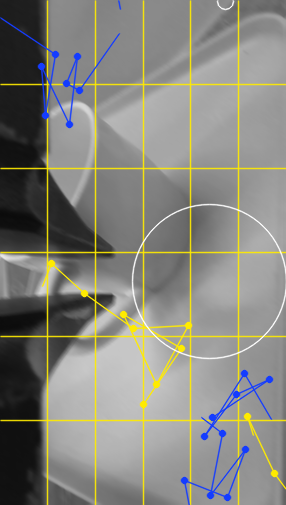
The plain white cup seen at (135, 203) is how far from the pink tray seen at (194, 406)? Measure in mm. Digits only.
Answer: 110
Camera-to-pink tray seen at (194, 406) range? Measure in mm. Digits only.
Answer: 164
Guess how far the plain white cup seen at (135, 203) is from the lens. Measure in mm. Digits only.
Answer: 165
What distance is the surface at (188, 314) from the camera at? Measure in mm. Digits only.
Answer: 186
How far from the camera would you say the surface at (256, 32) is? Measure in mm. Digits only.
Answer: 222
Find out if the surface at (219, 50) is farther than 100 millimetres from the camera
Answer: yes
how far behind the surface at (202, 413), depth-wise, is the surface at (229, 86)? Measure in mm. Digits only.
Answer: 68
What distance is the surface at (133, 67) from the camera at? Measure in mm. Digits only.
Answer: 354
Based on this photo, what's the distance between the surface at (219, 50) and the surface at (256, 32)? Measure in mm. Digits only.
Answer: 28
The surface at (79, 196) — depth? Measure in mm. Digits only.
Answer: 142
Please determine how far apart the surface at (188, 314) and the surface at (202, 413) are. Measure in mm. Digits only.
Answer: 54
